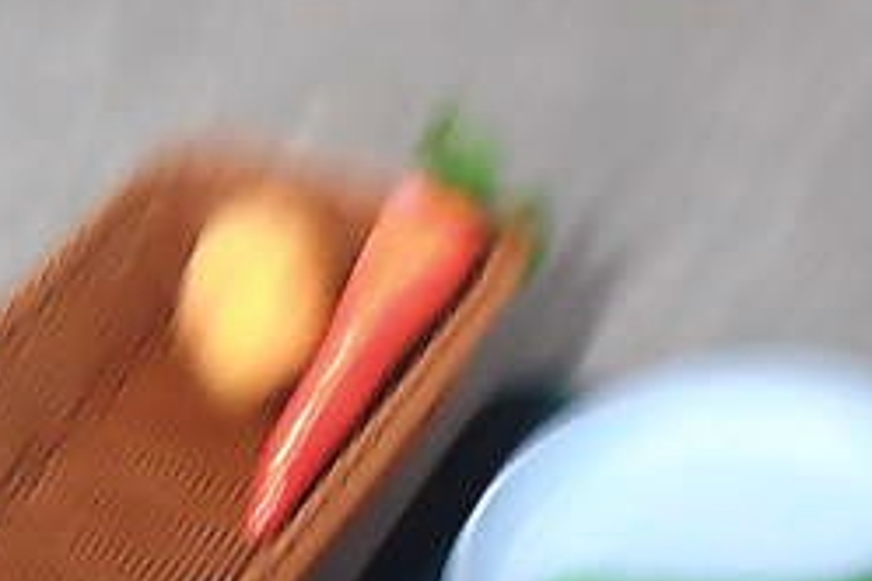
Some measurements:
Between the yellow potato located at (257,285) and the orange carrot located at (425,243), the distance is 7 centimeters.
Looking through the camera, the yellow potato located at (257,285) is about 60 centimeters away.
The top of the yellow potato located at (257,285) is 8 centimeters above the table.
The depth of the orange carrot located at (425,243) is 60 centimeters.
